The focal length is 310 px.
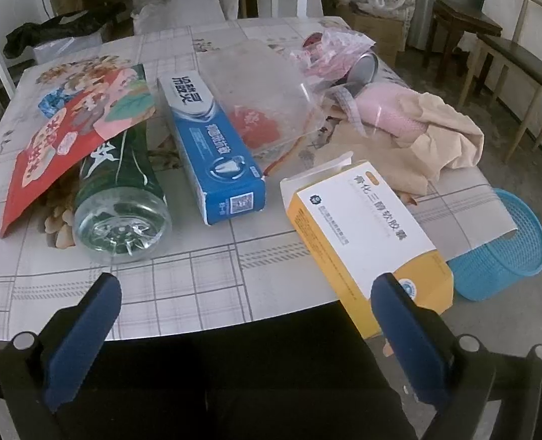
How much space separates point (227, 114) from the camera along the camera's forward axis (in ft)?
0.976

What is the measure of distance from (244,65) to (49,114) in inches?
11.10

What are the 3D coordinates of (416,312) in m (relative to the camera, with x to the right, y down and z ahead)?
(0.045, 0.029, 0.084)

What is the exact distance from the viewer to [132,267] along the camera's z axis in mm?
223

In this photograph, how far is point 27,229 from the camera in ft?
0.770

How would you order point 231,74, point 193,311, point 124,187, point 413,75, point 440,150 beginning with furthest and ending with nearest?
point 413,75, point 231,74, point 440,150, point 193,311, point 124,187

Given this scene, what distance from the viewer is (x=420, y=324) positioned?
7.9 cm

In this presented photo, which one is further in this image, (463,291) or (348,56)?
(463,291)

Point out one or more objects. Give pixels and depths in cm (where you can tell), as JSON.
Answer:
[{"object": "red snack bag", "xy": [66, 146], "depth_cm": 22.0}, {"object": "checked table", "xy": [191, 282], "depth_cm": 21.9}, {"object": "green plastic bottle", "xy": [119, 201], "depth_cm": 17.8}, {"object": "yellow-and-white medicine box", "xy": [368, 236], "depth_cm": 21.0}, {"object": "can", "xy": [366, 69], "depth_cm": 35.6}, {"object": "clear plastic tray", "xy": [262, 96]}]

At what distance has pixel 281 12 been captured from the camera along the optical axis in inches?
57.01

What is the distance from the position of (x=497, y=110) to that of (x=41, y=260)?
74.90 inches

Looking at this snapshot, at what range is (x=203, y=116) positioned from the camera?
0.266m

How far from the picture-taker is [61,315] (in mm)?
72

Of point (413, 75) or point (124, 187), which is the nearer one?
point (124, 187)

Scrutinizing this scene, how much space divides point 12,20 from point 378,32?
2186mm

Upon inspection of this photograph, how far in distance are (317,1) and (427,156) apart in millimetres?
1642

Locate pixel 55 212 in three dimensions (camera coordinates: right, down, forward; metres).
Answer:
(-0.210, -0.004, 0.250)

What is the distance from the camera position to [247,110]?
0.292 meters
